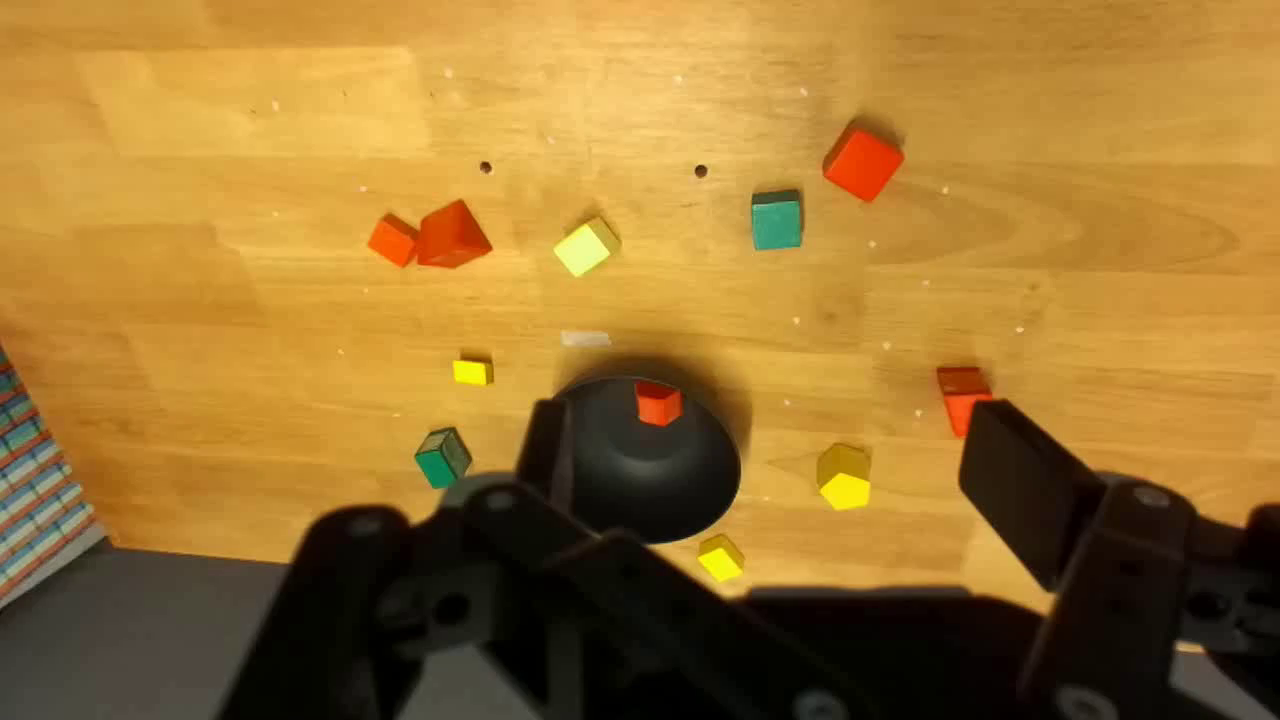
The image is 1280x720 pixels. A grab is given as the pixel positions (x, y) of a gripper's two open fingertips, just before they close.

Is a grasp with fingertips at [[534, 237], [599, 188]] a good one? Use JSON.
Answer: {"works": false, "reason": "slips"}

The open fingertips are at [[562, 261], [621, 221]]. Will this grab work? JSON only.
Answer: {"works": true}

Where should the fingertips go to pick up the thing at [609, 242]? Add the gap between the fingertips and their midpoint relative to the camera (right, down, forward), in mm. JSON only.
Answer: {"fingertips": [[590, 285], [595, 191]], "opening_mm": 76, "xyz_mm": [-38, -95, 556]}

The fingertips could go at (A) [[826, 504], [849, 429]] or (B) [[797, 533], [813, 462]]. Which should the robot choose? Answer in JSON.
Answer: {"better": "A", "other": "finger_hits_object"}

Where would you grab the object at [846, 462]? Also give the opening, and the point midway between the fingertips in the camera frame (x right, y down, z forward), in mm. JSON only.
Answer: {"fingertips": [[806, 471], [882, 466]], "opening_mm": 62, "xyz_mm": [170, 88, 622]}

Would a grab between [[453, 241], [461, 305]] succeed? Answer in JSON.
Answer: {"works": false, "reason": "finger_hits_object"}

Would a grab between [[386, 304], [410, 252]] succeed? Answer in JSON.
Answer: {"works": false, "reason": "finger_hits_object"}

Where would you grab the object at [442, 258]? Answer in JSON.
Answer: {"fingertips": [[401, 206], [412, 272]]}

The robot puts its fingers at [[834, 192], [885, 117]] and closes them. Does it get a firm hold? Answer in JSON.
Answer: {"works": true}

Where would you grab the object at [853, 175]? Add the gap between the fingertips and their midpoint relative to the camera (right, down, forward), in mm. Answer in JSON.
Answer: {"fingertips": [[822, 133], [897, 179]], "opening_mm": 60, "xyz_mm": [146, -140, 492]}

